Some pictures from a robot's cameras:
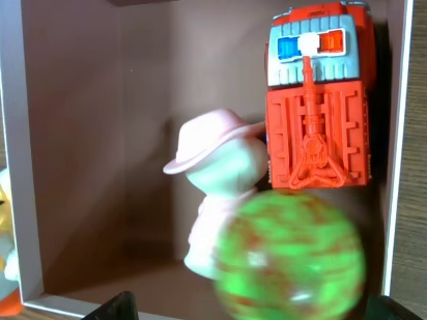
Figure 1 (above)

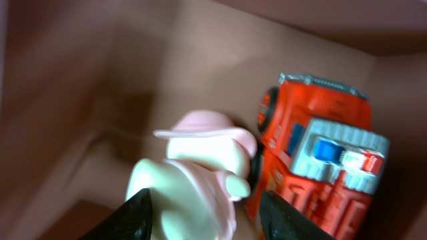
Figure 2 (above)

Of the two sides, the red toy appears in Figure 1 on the right.
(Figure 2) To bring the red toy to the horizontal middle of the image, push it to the left.
